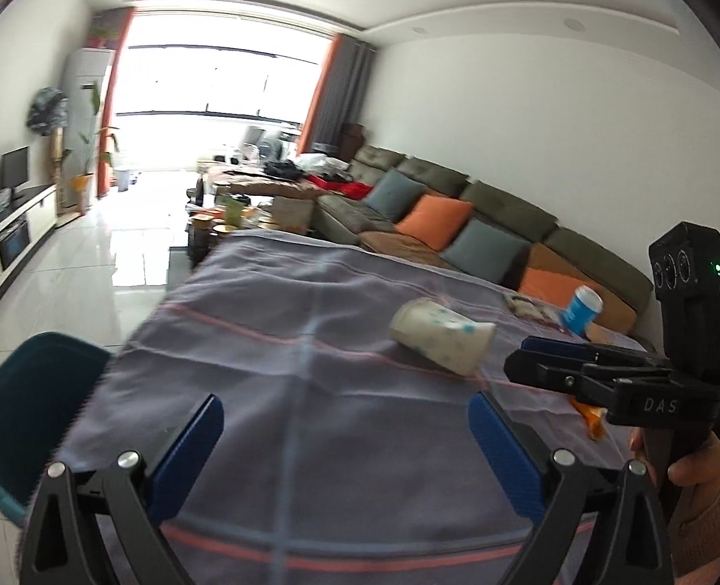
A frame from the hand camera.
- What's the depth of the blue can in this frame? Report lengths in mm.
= 428
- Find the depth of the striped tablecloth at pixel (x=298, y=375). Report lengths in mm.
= 192
